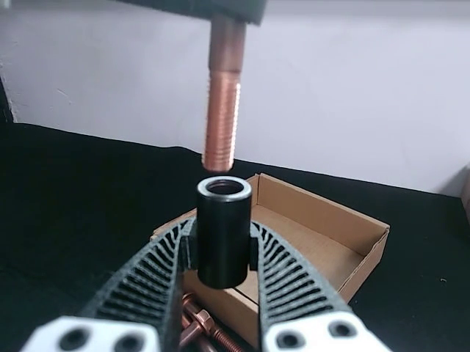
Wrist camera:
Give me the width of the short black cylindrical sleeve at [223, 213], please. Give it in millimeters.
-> 19 mm
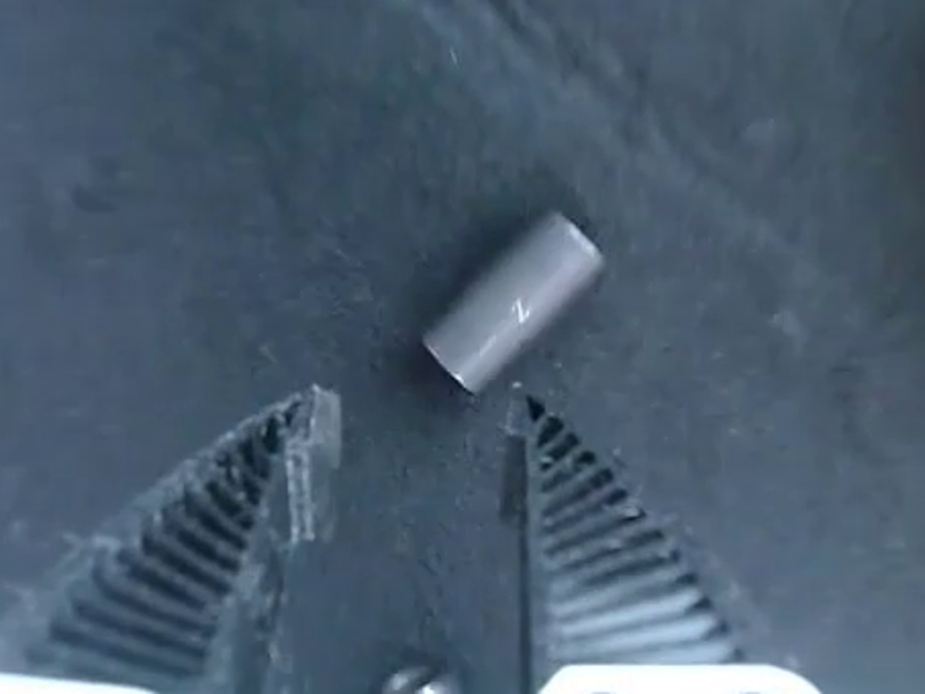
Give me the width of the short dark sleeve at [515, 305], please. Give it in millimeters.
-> 16 mm
